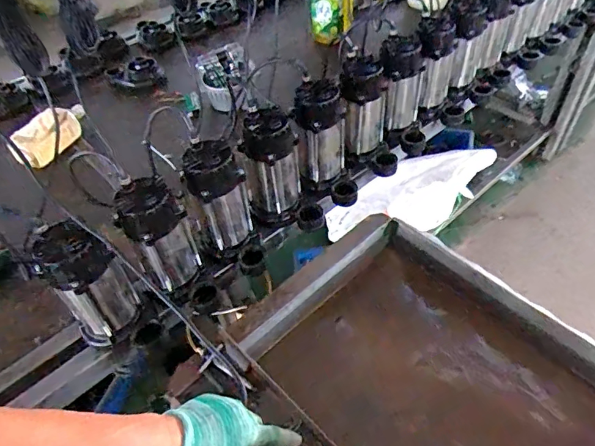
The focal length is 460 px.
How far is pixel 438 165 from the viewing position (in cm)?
156.9

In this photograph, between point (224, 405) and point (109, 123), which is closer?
point (224, 405)

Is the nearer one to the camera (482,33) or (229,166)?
(229,166)

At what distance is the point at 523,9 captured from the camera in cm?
122.4

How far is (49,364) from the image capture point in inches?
30.95

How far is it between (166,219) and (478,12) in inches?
35.20

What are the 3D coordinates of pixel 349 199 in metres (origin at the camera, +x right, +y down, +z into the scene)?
(0.108, -0.049, 0.963)

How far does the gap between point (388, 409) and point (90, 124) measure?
1009 millimetres

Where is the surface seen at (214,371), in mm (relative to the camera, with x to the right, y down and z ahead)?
(-136, 242, 754)

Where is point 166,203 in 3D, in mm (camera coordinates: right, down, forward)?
(-207, -30, 730)

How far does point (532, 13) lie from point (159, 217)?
1.175 meters

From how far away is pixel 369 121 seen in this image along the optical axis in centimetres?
101.3

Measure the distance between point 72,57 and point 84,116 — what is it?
0.765 ft

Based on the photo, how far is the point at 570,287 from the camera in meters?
1.759

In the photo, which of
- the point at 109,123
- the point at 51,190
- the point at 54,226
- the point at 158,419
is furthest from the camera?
the point at 109,123

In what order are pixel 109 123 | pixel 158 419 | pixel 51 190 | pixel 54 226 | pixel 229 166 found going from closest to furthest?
pixel 158 419
pixel 54 226
pixel 229 166
pixel 51 190
pixel 109 123

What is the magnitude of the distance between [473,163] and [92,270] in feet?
3.895

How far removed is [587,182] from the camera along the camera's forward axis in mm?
1981

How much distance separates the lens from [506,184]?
2.143 meters

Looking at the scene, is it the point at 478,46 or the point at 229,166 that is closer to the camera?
the point at 229,166

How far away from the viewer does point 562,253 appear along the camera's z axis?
6.127ft

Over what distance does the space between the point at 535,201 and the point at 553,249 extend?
0.792 ft

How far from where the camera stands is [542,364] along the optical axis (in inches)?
32.89
